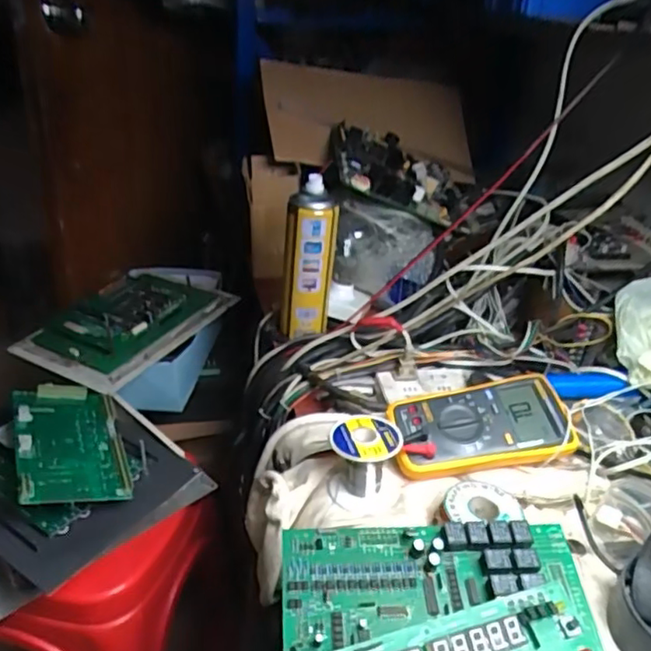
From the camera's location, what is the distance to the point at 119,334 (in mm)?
910

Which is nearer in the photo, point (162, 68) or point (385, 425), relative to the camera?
point (385, 425)

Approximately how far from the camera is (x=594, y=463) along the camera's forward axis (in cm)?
59.2

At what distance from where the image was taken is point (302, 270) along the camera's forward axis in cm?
76.9

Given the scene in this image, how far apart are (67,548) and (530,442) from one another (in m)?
0.503

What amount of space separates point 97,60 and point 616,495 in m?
0.990

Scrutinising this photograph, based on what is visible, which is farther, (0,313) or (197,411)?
(0,313)

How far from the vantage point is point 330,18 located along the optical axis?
0.959m

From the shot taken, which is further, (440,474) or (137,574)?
(137,574)

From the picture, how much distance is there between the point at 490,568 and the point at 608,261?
18.54 inches

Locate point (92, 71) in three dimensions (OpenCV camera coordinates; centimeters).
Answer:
(-40.1, -43.6, 104.2)

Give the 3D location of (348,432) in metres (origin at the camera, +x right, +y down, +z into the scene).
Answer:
(0.021, 0.096, 0.545)

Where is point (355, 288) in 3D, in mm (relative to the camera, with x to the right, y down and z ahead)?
(43, -53, 890)

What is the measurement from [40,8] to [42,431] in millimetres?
698

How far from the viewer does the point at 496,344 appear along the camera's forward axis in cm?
74.6

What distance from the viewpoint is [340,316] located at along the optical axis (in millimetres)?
861

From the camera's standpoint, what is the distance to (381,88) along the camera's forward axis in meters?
0.938

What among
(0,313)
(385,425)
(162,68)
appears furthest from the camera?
(0,313)

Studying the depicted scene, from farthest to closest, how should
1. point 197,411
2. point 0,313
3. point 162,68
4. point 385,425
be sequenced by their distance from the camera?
point 0,313
point 162,68
point 197,411
point 385,425

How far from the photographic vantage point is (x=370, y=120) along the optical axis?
38.50 inches

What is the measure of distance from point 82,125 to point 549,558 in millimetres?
1095

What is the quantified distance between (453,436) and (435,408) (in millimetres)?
33

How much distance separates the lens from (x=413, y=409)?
607 mm
